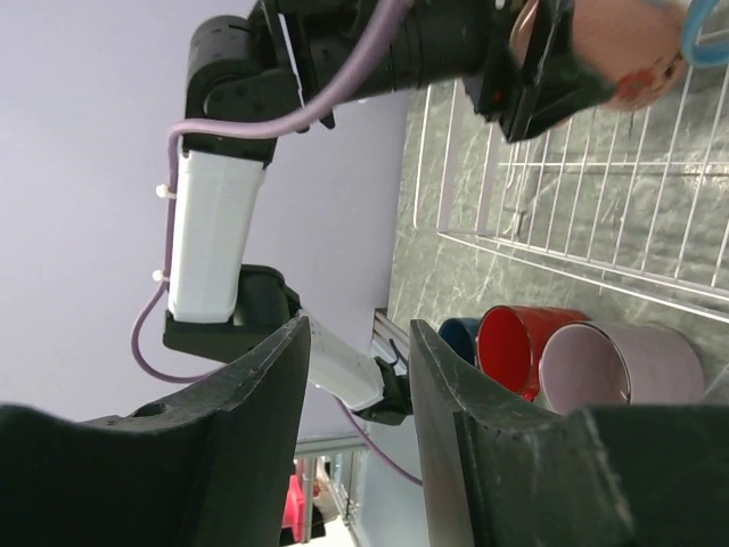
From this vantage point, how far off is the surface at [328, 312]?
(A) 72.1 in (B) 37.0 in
(B) 37.0 in
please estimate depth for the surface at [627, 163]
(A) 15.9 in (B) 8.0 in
(A) 15.9 in
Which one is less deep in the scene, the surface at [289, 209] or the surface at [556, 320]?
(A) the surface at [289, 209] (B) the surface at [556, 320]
(B) the surface at [556, 320]
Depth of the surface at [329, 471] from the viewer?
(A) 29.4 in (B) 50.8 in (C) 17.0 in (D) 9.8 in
(B) 50.8 in
